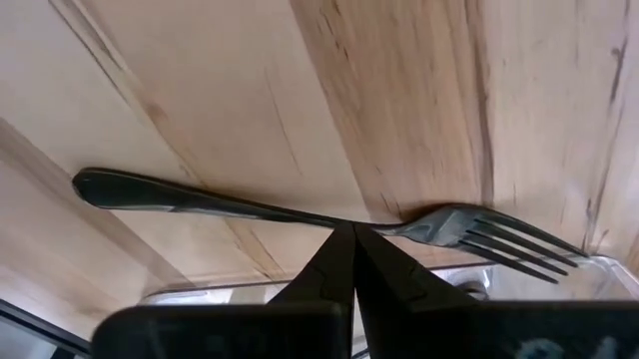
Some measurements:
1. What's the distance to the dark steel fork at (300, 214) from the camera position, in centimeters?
11.4 centimeters
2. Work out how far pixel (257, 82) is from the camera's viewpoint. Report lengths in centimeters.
8.3 centimeters
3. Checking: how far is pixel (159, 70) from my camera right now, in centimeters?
8.1 centimeters
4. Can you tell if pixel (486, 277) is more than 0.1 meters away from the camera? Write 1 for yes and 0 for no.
1
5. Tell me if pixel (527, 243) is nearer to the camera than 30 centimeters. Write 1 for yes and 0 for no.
1
